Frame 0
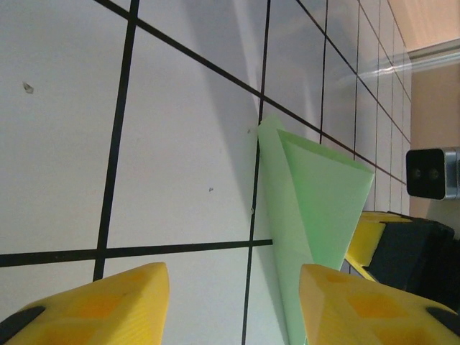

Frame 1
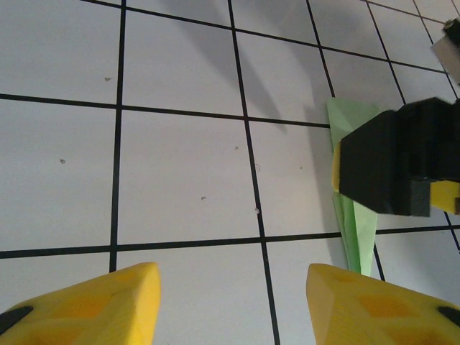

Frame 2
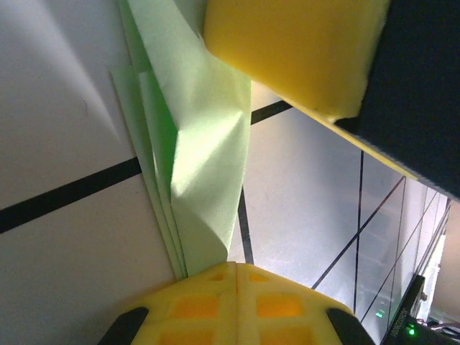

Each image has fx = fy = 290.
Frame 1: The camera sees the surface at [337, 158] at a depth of 0.195 m.
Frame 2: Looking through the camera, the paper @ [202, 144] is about 0.075 m away.
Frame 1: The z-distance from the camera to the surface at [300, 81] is 0.276 m.
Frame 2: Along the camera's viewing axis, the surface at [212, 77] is 0.071 m out.
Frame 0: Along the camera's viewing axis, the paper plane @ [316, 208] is 0.163 m out.
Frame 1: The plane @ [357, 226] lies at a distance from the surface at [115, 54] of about 0.238 m.
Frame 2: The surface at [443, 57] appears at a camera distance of 0.045 m.
